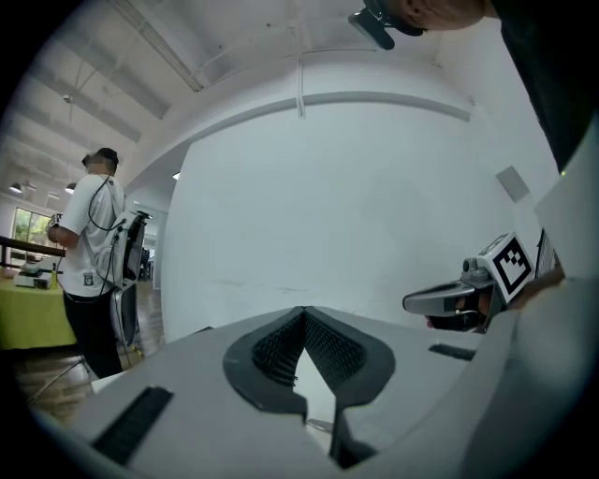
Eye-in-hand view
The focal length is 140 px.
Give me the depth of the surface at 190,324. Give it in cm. About 64.8 cm.
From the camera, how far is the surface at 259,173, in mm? Somewhere near 687 mm.
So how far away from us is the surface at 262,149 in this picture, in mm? 715 mm, roughly.
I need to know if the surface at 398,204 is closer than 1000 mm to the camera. Yes.
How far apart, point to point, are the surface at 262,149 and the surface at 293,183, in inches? Estimated: 12.9 in.
